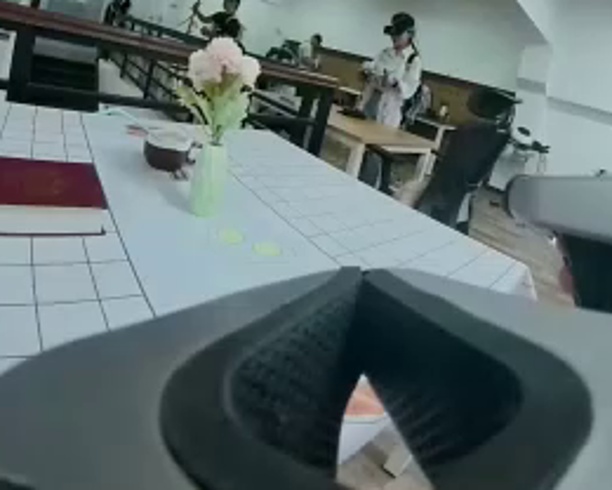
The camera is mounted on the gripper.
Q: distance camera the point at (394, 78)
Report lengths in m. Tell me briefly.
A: About 2.47 meters from the camera.
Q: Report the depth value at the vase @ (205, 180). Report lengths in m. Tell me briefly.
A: Approximately 0.60 meters.
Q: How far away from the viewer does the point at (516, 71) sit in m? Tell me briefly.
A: Estimated at 3.71 meters.
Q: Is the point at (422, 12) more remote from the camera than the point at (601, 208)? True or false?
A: true
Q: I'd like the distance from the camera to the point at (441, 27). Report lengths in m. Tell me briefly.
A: 4.11 meters.
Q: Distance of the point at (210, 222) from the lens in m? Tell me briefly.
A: The camera is 0.62 meters from the point at (210, 222).
